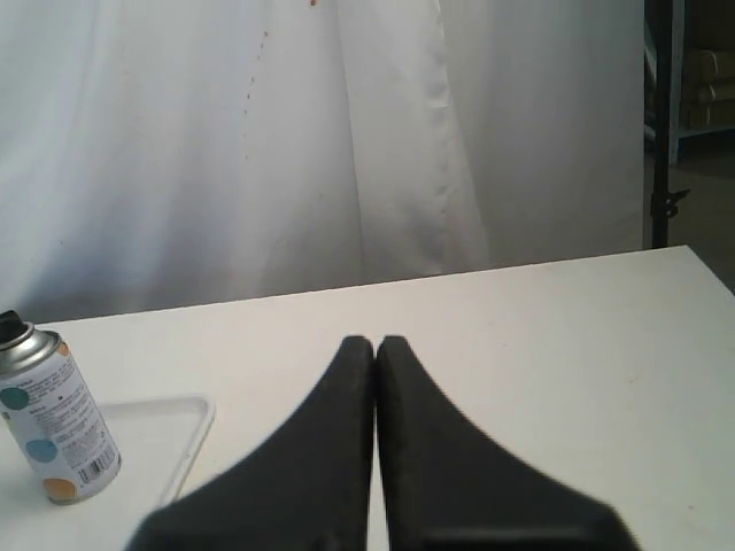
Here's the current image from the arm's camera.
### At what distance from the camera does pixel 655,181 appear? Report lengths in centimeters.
Looks like 90.0 centimeters.

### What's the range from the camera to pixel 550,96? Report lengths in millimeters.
It's about 786 millimeters away.

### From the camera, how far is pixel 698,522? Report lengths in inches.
Around 14.2 inches.

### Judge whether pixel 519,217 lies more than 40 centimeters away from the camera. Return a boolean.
True

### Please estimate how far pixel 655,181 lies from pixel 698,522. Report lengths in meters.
Looks like 0.655 meters.

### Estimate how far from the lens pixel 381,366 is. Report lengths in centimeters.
It's roughly 10.1 centimeters from the lens.

